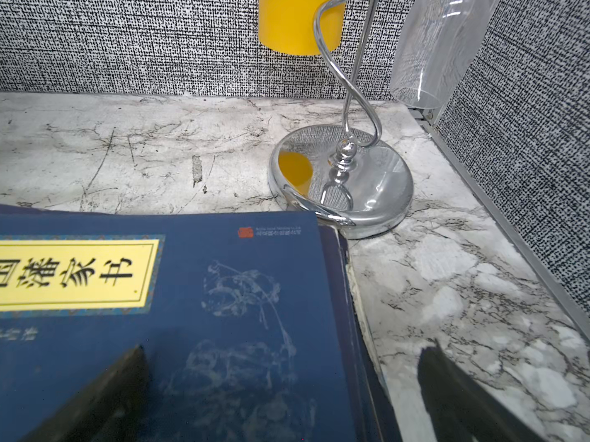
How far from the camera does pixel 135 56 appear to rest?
0.383 meters

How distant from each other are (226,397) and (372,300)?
0.479 feet

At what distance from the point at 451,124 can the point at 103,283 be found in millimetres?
507

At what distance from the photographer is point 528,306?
0.761 feet

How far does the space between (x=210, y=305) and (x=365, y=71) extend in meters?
0.386

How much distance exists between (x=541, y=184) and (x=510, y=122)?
8.4 cm

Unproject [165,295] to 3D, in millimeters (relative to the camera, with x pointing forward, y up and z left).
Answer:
(115, -29, 54)

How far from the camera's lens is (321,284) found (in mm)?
131

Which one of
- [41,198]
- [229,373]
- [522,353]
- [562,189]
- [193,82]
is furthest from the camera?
[193,82]

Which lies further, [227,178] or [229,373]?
[227,178]

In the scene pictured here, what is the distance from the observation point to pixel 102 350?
0.101 m

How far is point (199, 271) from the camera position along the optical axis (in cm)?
12.4

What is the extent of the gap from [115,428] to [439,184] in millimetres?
337

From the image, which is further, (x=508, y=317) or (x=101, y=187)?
(x=101, y=187)

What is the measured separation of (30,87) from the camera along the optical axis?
15.06 inches

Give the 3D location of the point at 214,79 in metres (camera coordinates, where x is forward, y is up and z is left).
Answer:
(0.414, 0.202, 0.125)

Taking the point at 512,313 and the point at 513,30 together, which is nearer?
the point at 512,313

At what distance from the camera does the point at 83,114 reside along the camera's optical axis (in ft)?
1.083

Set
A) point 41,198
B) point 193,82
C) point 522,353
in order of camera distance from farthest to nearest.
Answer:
1. point 193,82
2. point 41,198
3. point 522,353

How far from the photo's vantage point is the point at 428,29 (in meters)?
0.252

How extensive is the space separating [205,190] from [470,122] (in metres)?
0.397

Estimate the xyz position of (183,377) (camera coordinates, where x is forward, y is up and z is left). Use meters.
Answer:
(0.098, -0.051, 0.039)

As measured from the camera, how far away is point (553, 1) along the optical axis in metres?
0.305
